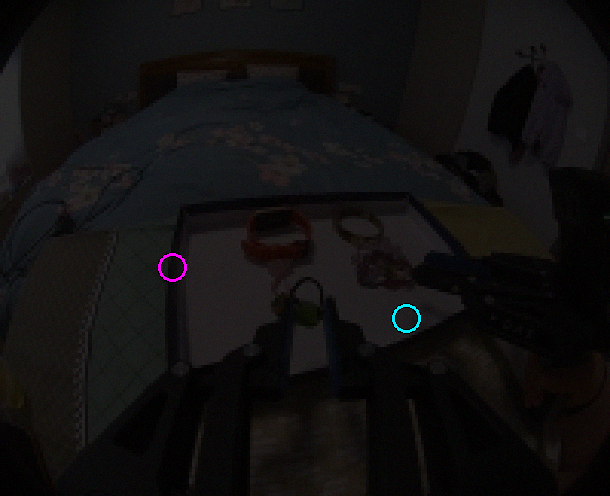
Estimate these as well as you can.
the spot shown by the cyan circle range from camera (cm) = 19.1
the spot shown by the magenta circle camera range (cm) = 16.7
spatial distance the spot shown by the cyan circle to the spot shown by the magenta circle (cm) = 20.5
